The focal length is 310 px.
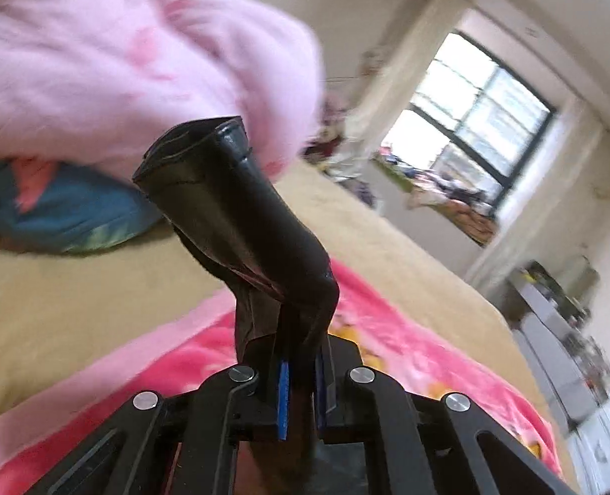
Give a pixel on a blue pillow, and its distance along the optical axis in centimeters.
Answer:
(66,207), 31.2 centimeters

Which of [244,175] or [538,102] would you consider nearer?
[244,175]

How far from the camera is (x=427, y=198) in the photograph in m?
2.70

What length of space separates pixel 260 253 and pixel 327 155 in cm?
235.8

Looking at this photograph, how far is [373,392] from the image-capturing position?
0.07 m

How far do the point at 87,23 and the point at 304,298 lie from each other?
0.40 metres

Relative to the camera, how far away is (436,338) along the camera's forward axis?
0.79m

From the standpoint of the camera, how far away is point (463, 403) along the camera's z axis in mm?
62

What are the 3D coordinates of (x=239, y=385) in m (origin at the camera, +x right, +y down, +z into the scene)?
(-0.017, 0.036, 0.073)

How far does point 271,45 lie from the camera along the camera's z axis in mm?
499

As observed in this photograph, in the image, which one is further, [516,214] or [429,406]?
[516,214]

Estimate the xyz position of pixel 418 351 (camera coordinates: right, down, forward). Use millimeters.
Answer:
(281, 256, 693)

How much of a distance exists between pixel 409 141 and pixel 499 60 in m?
1.58

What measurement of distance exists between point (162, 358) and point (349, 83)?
2.79m

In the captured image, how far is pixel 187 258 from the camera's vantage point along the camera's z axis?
53.3 cm

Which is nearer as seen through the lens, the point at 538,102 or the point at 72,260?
the point at 72,260

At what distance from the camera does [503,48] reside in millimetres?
2268

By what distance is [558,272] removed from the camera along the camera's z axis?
7.711 ft
